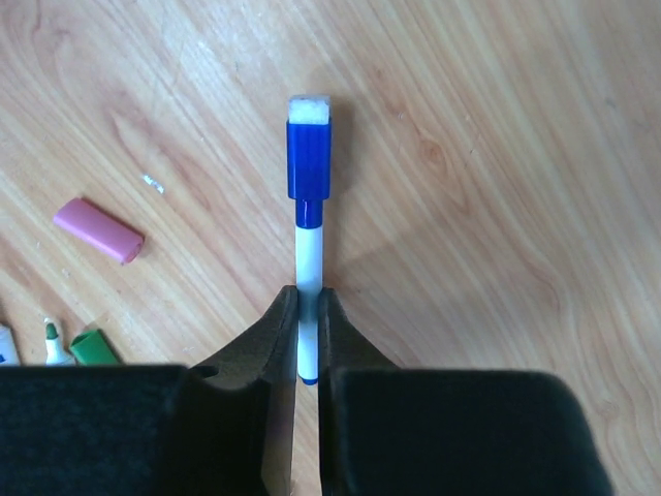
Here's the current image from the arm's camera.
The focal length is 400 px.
- the blue cap located at (308, 140) width estimate: 12 mm
- physical length of the blue cap located at (308, 140): 32 mm
